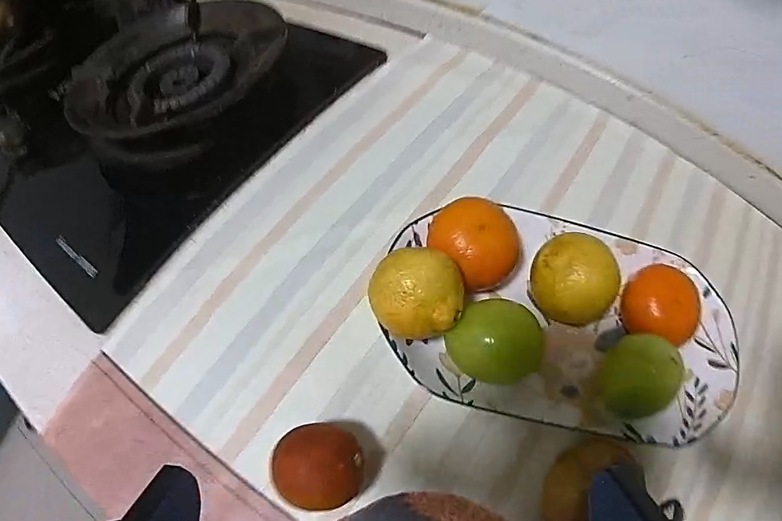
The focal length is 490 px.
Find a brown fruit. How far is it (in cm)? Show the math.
Pixel: (319, 460)
Opposite edges: (270, 466), (363, 466)
Span in the image = 363 - 270 = 93 px
Real span ~ 5.3 cm
Depth = focal length * real span / span in the image = 490 * 5.3 / 93 = 27.9 cm
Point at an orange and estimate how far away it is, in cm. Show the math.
Pixel: (470, 230)
Opposite edges: (446, 206), (508, 275)
Span in the image = sqrt((508 - 446)**2 + (275 - 206)**2) = 93 px
Real span ~ 6.1 cm
Depth = focal length * real span / span in the image = 490 * 6.1 / 93 = 32.1 cm
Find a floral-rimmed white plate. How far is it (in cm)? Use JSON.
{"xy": [549, 396], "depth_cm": 31.4}
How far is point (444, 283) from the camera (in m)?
0.280
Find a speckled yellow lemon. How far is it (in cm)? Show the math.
Pixel: (417, 284)
Opposite edges: (368, 293), (464, 293)
Span in the image = 464 - 368 = 96 px
Real span ~ 5.6 cm
Depth = focal length * real span / span in the image = 490 * 5.6 / 96 = 28.6 cm
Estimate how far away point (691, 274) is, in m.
0.336
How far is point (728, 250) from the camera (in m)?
0.379
